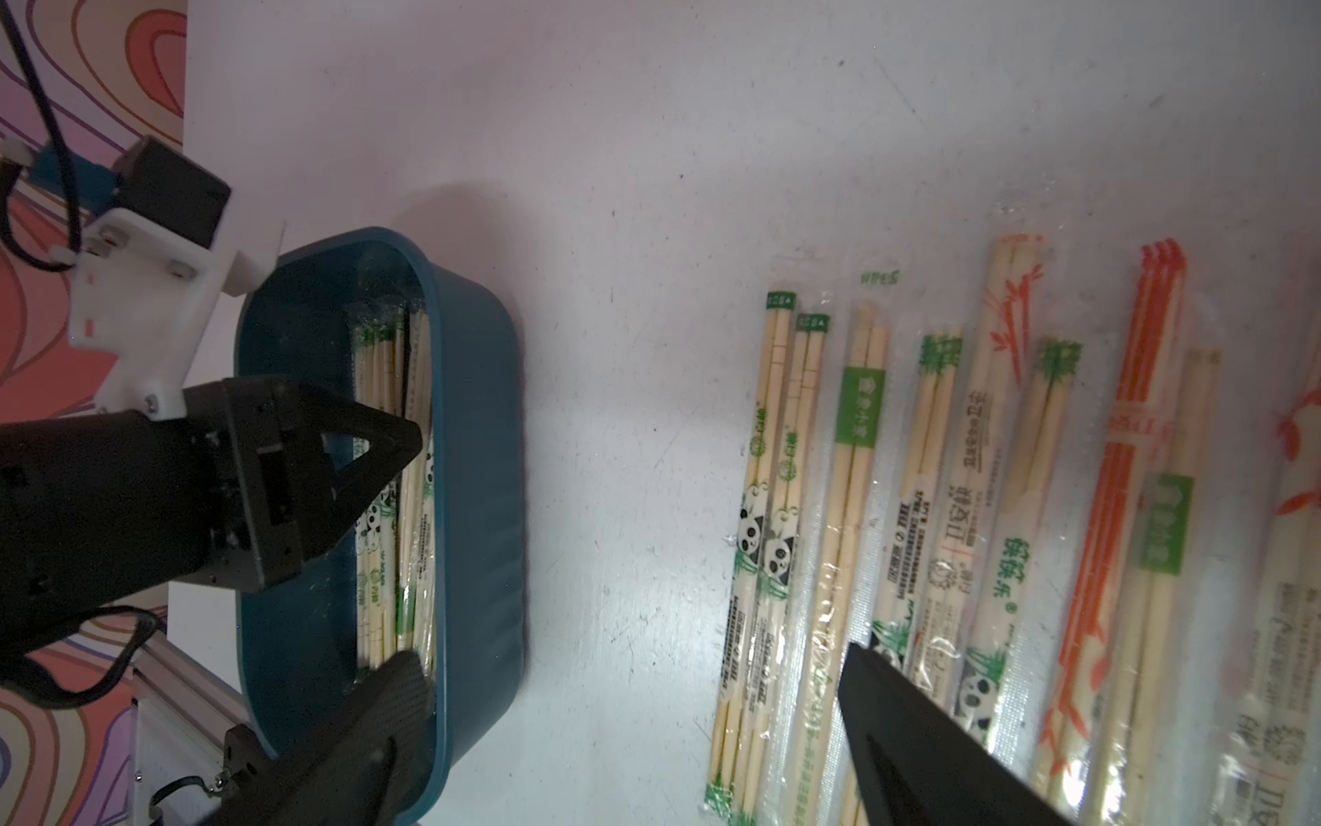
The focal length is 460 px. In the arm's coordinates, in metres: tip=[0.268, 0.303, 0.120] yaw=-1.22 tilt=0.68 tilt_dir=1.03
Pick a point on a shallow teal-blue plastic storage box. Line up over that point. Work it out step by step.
Shallow teal-blue plastic storage box: at (296, 621)
Where the gripper would land: (759, 559)
Offset right in the picture ≈ -0.273 m
Offset up in the picture ≈ -0.061 m
Picture right, in the arm's axes = (cos(yaw), sin(yaw)) = (cos(-1.22), sin(-1.22)) = (0.344, -0.939)
Picture up, in the arm's axes = (-sin(yaw), cos(yaw)) = (0.939, 0.344)
Move = offset right × picture right + offset up × picture up = -0.273 × (0.344, -0.939) + (-0.061) × (0.939, 0.344) = (-0.151, 0.235) m
Goal = tip + move = (0.268, 0.303) + (-0.151, 0.235) = (0.117, 0.538) m
Distance to move = √((-0.151)² + 0.235²) = 0.279 m
Lined up already (within 0.02 m)? 0.279 ≥ 0.02, so no
